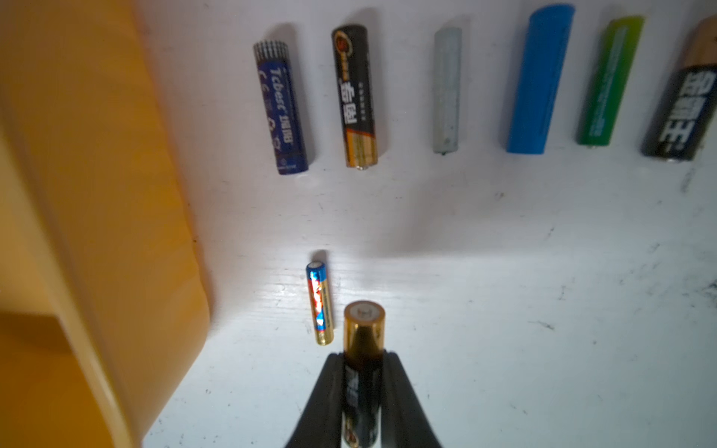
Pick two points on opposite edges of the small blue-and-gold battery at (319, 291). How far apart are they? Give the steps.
Real size ≈ 4.4 cm
Endpoints: (315, 261), (327, 344)
Size in the image = √((327 - 315)² + (344 - 261)²) = 84 px
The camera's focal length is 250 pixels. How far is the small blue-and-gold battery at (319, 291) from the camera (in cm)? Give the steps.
Depth = focal length · real size / size in the image = 250 · 4.4 / 84 = 13.1 cm
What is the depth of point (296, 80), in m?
0.107
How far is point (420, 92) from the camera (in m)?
0.106
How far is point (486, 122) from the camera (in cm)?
10.8
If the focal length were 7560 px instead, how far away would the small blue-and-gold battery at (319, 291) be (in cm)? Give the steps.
Depth = focal length · real size / size in the image = 7560 · 4.4 / 84 = 396.0 cm
